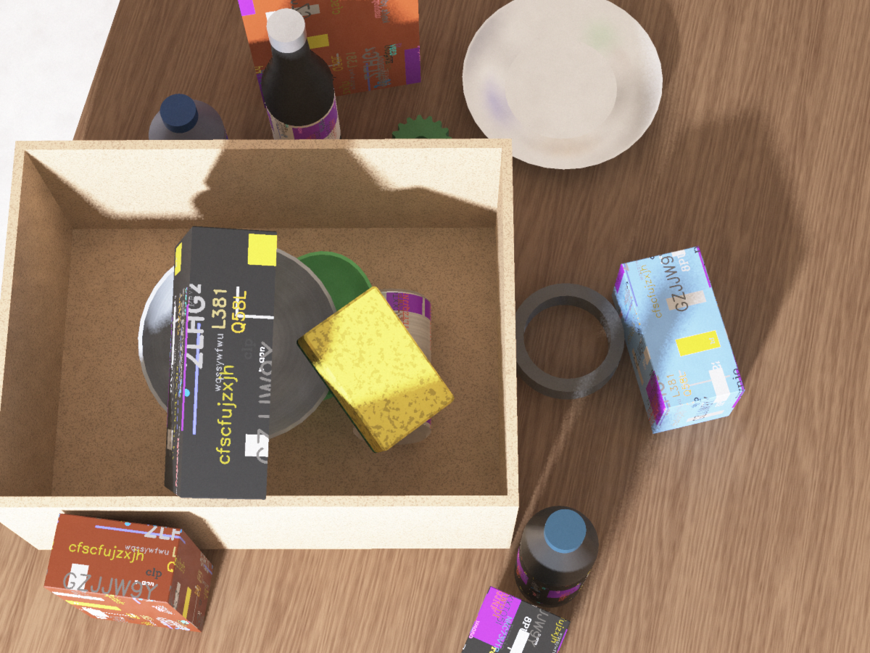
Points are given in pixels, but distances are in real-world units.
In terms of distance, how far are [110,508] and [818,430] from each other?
0.60 m

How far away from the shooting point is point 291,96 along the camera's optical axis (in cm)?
125.5

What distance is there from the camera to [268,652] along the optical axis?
1.26 metres

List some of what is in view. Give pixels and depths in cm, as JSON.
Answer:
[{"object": "sponge", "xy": [375, 370], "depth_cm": 120.5}]

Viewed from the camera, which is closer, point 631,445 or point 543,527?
point 543,527

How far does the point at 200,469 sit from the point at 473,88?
498mm

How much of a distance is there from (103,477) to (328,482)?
0.635 ft

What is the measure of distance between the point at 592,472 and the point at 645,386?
0.09 meters

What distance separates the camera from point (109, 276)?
4.495ft

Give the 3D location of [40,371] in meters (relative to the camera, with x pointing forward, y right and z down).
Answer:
(1.272, -0.329, 0.037)

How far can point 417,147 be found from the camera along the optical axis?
4.019 ft

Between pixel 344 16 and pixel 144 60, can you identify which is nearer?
pixel 344 16

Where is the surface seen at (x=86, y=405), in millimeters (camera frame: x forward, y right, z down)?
(1332, -304, 69)

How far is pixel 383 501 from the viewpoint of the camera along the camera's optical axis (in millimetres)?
1132

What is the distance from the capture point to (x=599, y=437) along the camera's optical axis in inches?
52.04

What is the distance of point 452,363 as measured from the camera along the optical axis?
1341 mm

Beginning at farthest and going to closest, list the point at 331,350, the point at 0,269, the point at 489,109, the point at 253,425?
the point at 0,269
the point at 489,109
the point at 331,350
the point at 253,425

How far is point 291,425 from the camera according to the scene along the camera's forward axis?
4.116 ft
